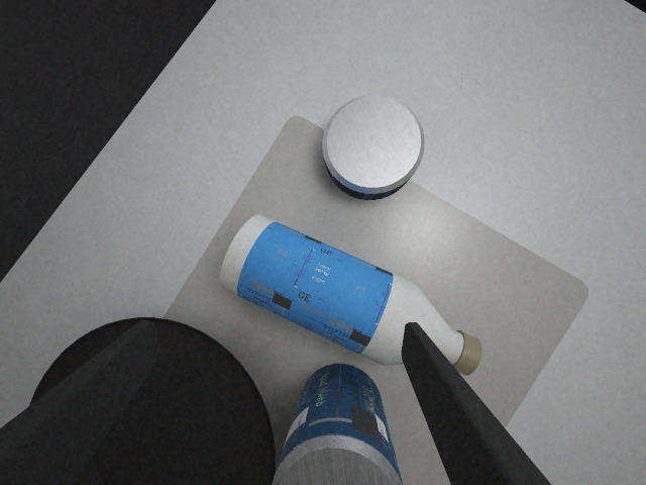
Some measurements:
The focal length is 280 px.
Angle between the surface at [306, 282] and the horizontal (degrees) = 6
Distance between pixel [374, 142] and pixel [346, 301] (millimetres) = 131
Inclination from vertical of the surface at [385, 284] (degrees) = 43
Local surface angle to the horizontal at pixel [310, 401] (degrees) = 90
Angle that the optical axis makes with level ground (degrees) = 84
